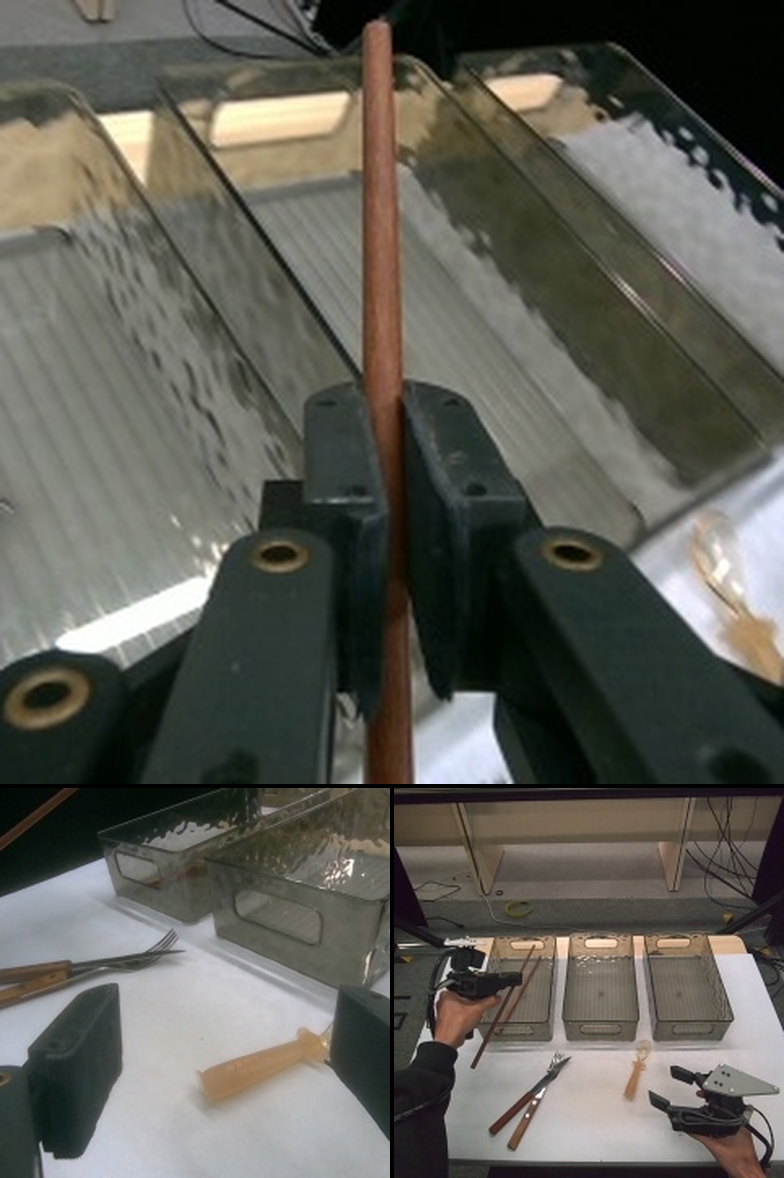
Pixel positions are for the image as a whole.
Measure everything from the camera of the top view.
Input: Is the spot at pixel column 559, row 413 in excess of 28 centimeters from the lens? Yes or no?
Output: Yes
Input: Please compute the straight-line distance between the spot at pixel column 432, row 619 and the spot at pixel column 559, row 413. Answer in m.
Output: About 0.302 meters.
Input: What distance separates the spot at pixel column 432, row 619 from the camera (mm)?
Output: Roughly 83 millimeters.
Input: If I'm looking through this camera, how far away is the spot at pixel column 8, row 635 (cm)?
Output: 21.7 centimeters or so.
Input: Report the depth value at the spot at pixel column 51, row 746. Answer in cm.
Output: I'd estimate 4.8 centimeters.
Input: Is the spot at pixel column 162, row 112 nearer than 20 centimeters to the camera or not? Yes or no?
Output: No
